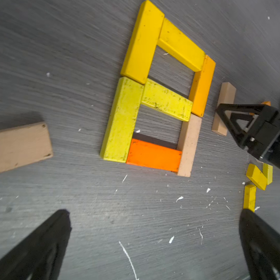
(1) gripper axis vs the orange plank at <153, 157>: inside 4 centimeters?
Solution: No.
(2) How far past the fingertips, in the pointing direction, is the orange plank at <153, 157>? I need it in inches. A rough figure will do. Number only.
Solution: 5
